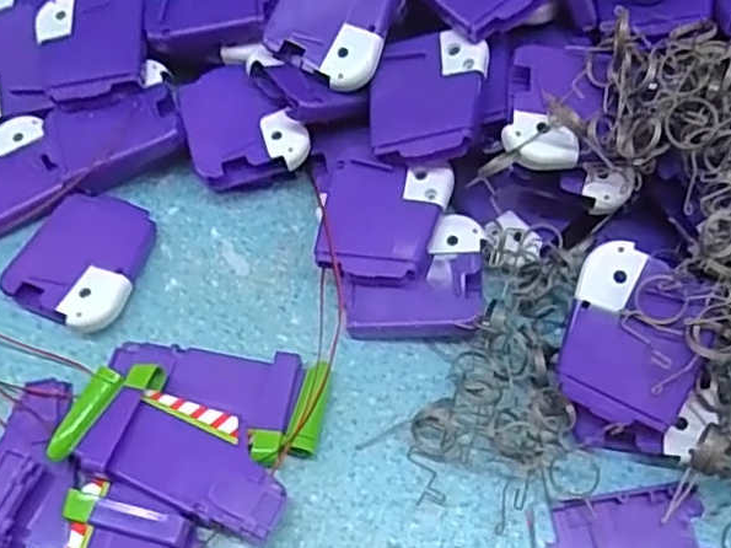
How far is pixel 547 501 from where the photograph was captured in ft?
0.922

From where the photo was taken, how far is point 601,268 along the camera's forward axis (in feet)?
0.922

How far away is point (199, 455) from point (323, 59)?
173mm

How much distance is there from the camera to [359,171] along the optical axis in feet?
1.071

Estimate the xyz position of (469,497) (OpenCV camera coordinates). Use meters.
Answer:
(0.040, 0.085, 0.283)

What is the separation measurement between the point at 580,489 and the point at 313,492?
0.103 m

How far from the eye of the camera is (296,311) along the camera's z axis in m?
0.325

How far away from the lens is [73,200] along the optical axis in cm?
34.1

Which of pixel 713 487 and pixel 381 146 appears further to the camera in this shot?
pixel 381 146

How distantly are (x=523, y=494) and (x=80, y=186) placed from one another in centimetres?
23.5

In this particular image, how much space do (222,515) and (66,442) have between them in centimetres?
6.5

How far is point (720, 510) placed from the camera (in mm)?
277

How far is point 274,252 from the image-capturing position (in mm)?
339

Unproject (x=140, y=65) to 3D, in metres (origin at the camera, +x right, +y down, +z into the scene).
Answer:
(-0.104, -0.096, 0.348)

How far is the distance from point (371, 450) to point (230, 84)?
179 millimetres

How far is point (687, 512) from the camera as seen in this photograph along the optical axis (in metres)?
0.275

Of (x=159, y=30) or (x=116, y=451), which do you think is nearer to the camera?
(x=116, y=451)

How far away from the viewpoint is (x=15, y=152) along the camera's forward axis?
1.158 feet

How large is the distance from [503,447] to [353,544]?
68mm

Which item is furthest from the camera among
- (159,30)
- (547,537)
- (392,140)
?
(159,30)

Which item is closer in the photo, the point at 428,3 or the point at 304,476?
the point at 304,476

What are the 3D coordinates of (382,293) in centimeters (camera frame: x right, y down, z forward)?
(0.7, 0.8, 31.4)

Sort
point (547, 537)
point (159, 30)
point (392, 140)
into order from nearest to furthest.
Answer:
point (547, 537) < point (392, 140) < point (159, 30)
